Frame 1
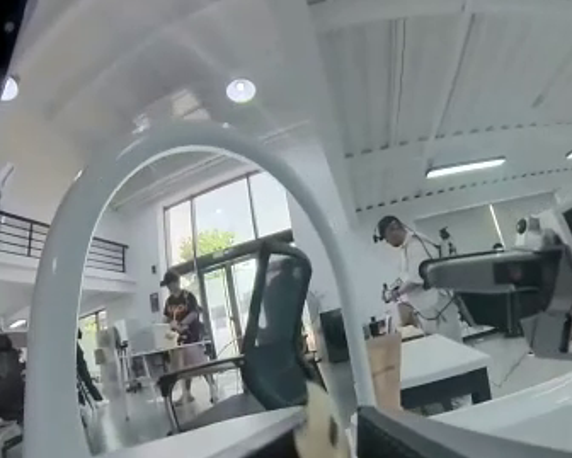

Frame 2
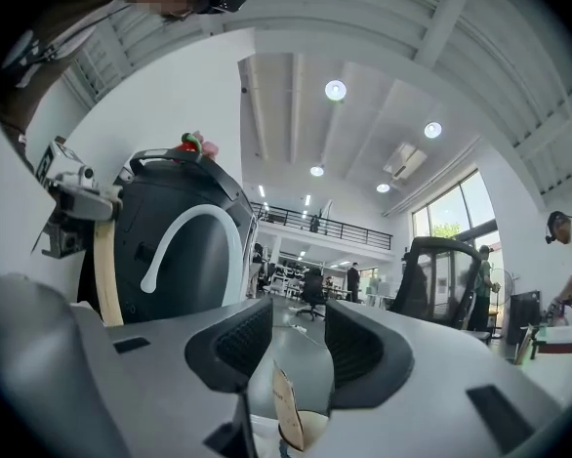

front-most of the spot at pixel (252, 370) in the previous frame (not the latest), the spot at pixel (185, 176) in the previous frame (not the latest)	spot at pixel (252, 370) in the previous frame (not the latest)
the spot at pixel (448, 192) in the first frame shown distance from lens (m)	4.50
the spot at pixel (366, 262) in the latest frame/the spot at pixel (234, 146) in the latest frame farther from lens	spot at pixel (366, 262) in the latest frame
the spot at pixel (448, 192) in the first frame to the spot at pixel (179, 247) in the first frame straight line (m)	6.32
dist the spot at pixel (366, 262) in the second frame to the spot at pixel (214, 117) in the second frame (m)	7.64
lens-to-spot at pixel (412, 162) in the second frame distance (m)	3.94
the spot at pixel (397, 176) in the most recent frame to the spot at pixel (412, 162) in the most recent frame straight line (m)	0.83
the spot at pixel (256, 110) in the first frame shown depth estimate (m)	5.30
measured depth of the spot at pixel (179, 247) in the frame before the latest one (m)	6.53
